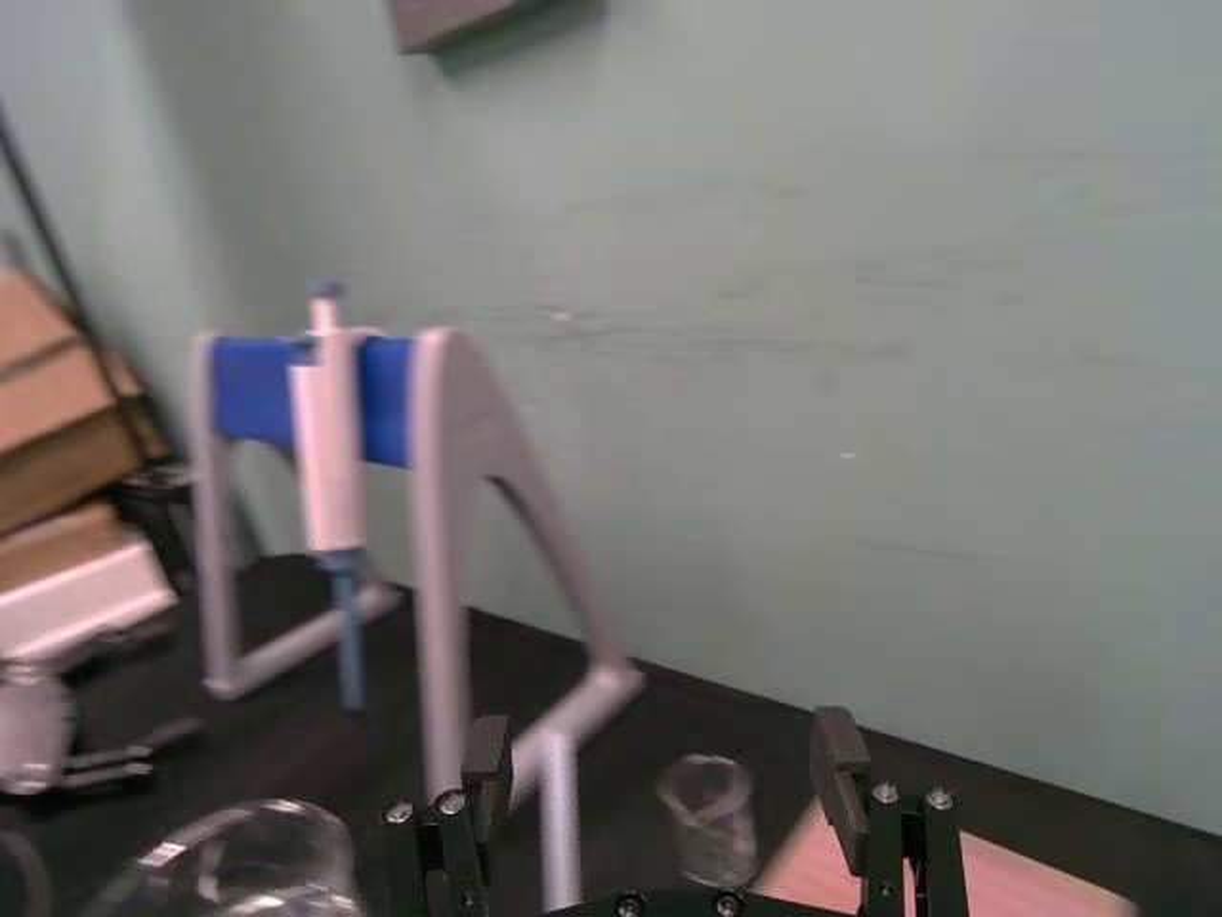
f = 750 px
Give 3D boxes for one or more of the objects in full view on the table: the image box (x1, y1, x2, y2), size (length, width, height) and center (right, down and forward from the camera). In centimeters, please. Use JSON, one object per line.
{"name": "small clear glass beaker", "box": [657, 755, 756, 888], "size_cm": [4.1, 3.8, 4.9], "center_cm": [5.0, 18.1, 37.0]}

